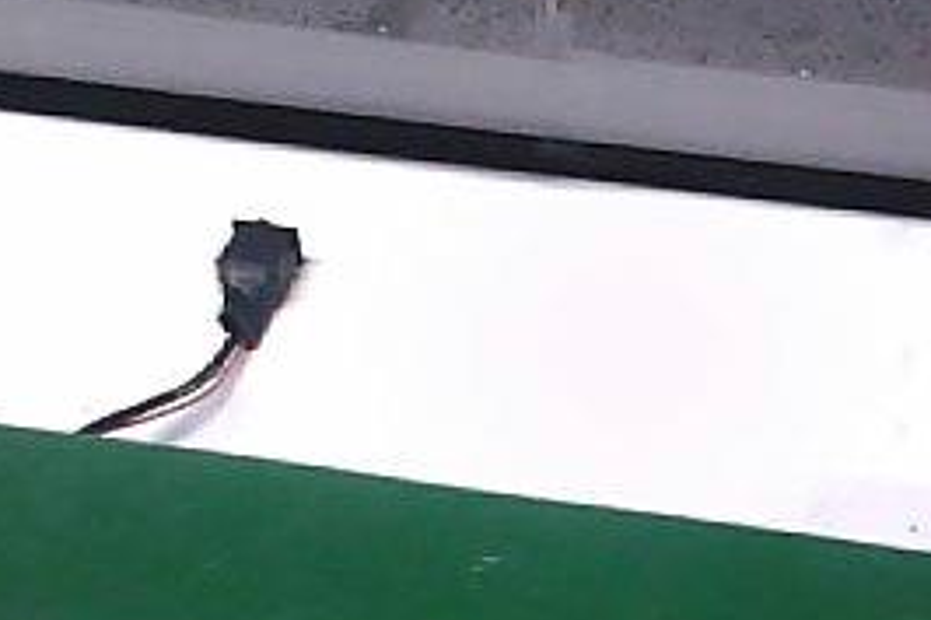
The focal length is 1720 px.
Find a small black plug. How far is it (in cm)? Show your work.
Position in the image: (257, 264)
Endpoints: (226, 330), (277, 226)
Size in the image = sqrt((277 - 226)**2 + (330 - 226)**2) = 116 px
Real size ~ 3.5 cm
Distance = focal length * real size / size in the image = 1720 * 3.5 / 116 = 51.9 cm
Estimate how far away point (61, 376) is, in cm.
49.4
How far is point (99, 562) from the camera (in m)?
0.365
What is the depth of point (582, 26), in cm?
48.8
